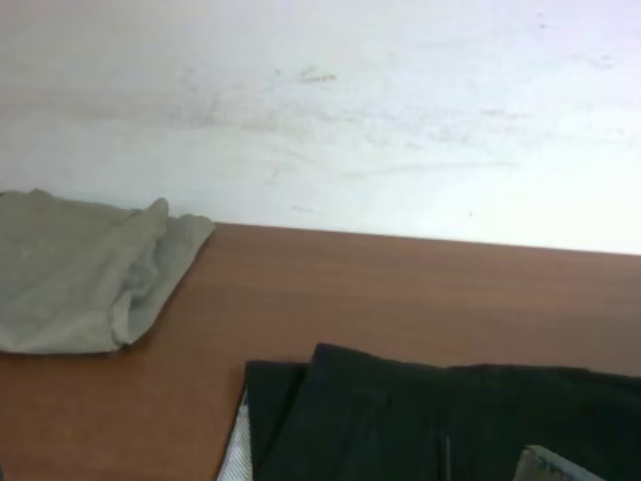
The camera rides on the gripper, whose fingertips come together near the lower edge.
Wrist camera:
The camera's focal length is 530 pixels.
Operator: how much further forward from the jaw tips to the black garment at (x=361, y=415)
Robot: 8.3 inches.
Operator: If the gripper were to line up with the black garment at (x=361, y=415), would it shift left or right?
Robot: Right.
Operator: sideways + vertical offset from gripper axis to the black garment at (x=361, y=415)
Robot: Right 2.6 inches, down 6.2 inches.
